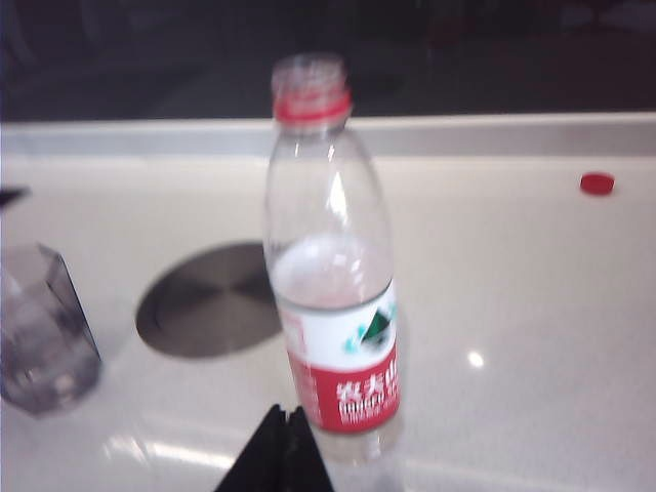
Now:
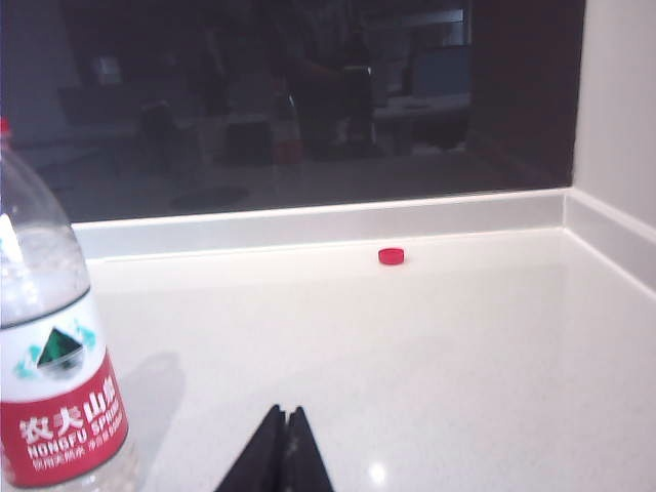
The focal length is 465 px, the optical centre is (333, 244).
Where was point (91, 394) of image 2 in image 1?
[391, 362]
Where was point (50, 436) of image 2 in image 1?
[359, 397]
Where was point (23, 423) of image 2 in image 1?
[340, 386]
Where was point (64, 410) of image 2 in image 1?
[372, 376]
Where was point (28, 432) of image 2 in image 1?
[343, 392]
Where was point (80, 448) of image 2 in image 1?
[377, 407]
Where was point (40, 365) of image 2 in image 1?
[363, 341]
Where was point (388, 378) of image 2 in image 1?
[629, 346]
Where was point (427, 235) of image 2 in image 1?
[636, 159]
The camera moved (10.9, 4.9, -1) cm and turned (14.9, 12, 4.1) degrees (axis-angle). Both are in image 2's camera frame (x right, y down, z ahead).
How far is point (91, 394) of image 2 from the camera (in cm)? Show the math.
In image 1: (391, 362)
Lens distortion: small
With the camera's turn undone = (391, 362) rotated by (-14.9, -12, -4.1) degrees = (308, 501)
Shift in x = 308 - 91 = 217 px
Pixels from centre = 308 - 333 = -25 px
Depth = (focal length * move right - pixels from centre * move ahead) / shift = (465 * 10.9 - (-25) * (-1)) / 217 = (5068.5 - 25) / 217 = 5043.5 / 217 = 23.2 cm
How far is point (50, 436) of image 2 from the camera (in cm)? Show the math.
In image 1: (359, 397)
Lens distortion: small
With the camera's turn undone = (359, 397) rotated by (-14.9, -12, -4.1) degrees = (275, 551)
Shift in x = 275 - 50 = 225 px
Pixels from centre = 275 - 333 = -58 px
Depth = (focal length * move right - pixels from centre * move ahead) / shift = (465 * 10.9 - (-58) * (-1)) / 225 = (5068.5 - 58) / 225 = 5010.5 / 225 = 22.3 cm
